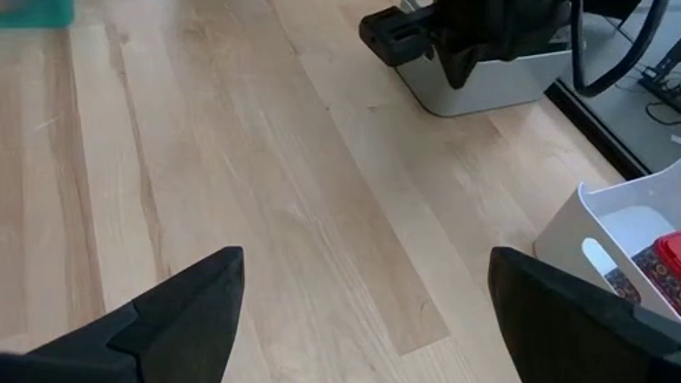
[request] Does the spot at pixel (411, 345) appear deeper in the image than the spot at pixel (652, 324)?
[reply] yes
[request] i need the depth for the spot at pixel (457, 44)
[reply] 37.5 cm
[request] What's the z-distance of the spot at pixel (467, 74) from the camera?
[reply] 42.3 cm
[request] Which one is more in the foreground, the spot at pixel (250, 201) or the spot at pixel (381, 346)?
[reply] the spot at pixel (381, 346)
